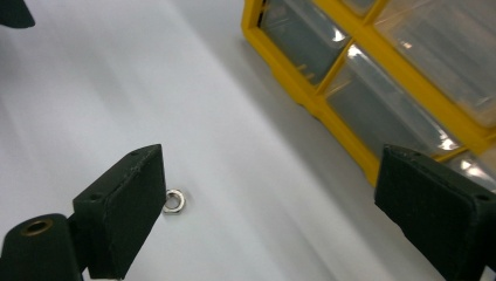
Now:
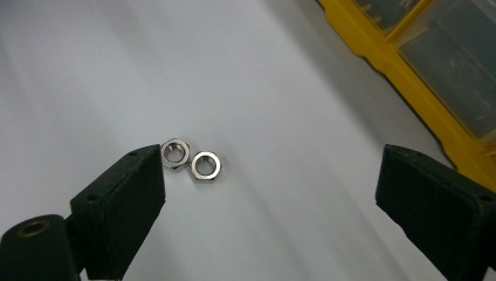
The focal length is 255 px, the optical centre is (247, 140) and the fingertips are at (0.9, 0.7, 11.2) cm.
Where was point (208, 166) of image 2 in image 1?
[174, 201]
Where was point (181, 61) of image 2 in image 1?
[152, 115]
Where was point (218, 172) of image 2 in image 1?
[182, 206]
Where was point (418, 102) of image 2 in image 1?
[344, 140]
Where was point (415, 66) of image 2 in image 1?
[339, 112]
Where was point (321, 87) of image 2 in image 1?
[268, 131]
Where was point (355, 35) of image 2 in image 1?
[293, 88]
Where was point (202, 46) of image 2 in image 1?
[170, 101]
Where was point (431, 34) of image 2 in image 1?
[348, 88]
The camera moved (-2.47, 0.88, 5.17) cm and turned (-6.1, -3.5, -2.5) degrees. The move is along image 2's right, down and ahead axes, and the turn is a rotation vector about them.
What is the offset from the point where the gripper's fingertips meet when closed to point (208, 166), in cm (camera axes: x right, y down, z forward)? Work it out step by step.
Same point in image 1: (174, 201)
Lens distortion: small
Corrected for the turn = (174, 201) rotated by (6.1, 3.5, 2.5) degrees = (190, 169)
Shift in x = 190 - 208 = -18 px
Pixels from centre = 190 - 247 = -57 px
Depth = (focal length * move right - pixels from centre * move ahead) / shift = (255 * (-2.47) - (-57) * 5.17) / (-18) = (-629.85 - (-294.69)) / (-18) = -335.16 / (-18) = 18.6 cm
Right of the camera = (x - centre x) * depth / focal length = (208 - 247) * 18.6 / 255 = -2.8 cm
Down from the camera = (y - centre y) * depth / focal length = (166 - 140) * 18.6 / 255 = 1.9 cm
Offset = (right, down, depth) - fingertips = (-2.8, 1.9, 18.6) - (0.9, 0.7, 11.2) = (-3.7, 1.2, 7.4) cm
Is that point where the fingertips would close? no
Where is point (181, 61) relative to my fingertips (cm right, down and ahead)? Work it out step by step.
Same point in image 1: (152, 115)
Lens distortion: small
Corrected for the turn = (152, 115) rotated by (6.1, 3.5, 2.5) degrees = (170, 84)
Shift in y = 84 - 61 = 23 px
Pixels from centre = 84 - 140 = -56 px
Depth = (focal length * move down - pixels from centre * move ahead) / shift = (255 * 0.88 - (-56) * 5.17) / 23 = (224.4 - (-289.52)) / 23 = 513.92 / 23 = 22.3 cm
Right of the camera = (x - centre x) * depth / focal length = (181 - 247) * 22.3 / 255 = -5.8 cm
Down from the camera = (y - centre y) * depth / focal length = (61 - 140) * 22.3 / 255 = -6.9 cm
Offset = (right, down, depth) - fingertips = (-5.8, -6.9, 22.3) - (0.9, 0.7, 11.2) = (-6.7, -7.6, 11.1) cm
Is that point where the fingertips would close? no
